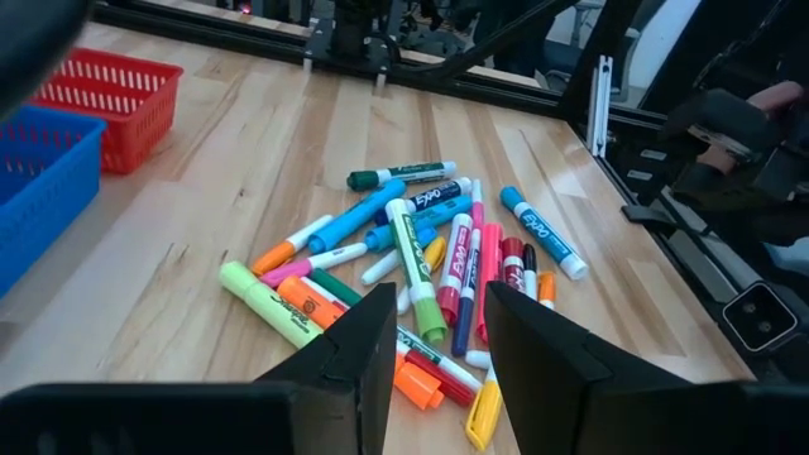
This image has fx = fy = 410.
- Looking at the frame, which way is the blue basket at pixel <48, 138> from the pale green marker at pixel <431, 324>, up or down? Return JSON.
- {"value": "up"}
- Which lateral direction decreases the gripper's distance from the pink marker at pixel <333, 258>? Return JSON.
- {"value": "left"}
- In image coordinates, is the pink marker at pixel <333, 258> located right or left of the blue basket at pixel <48, 138>? Return JSON.
- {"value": "right"}
- Horizontal direction for moving the pale green marker at pixel <431, 324> to the blue basket at pixel <48, 138>? (left/right)
Return JSON.
- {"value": "left"}
